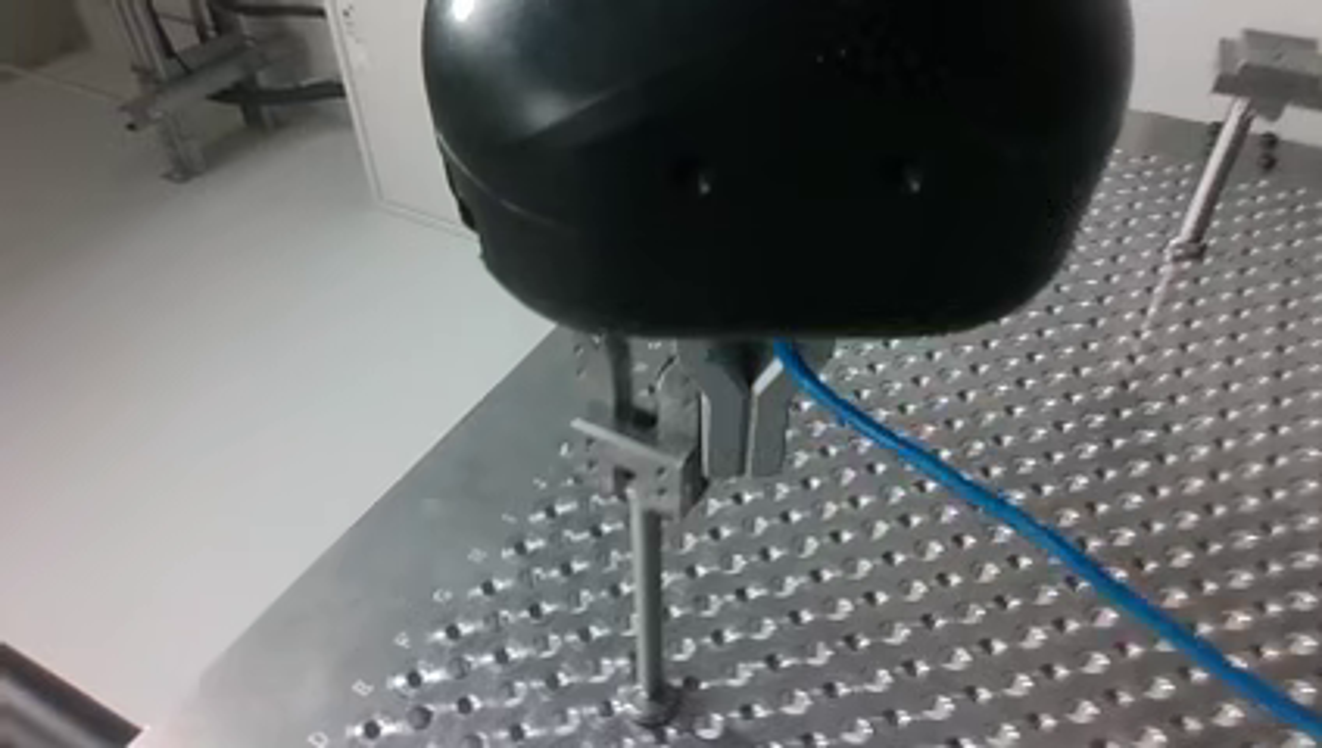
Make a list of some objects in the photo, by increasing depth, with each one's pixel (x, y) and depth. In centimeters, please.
1. grey metal stand: [1261, 76]; 38.8 cm
2. grey metal stand: [169, 85]; 175.1 cm

